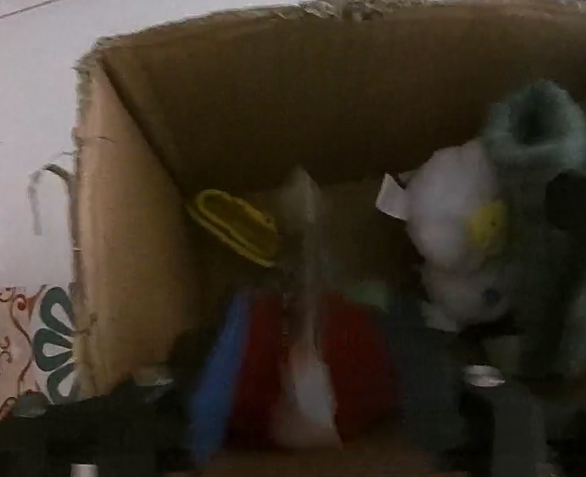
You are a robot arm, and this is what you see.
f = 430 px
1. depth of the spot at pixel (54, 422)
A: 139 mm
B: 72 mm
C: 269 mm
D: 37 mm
B: 72 mm
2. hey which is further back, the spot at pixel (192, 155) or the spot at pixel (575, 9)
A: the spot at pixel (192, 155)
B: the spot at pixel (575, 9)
A: the spot at pixel (192, 155)
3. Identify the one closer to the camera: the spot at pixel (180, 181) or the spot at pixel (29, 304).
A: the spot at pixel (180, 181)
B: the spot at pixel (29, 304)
A: the spot at pixel (180, 181)
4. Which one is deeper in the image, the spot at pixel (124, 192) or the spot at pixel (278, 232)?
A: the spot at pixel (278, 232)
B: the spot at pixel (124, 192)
A: the spot at pixel (278, 232)
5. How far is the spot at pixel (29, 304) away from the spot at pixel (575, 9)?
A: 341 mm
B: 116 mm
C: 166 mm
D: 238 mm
A: 341 mm
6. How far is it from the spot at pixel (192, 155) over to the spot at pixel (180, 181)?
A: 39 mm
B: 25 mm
B: 25 mm
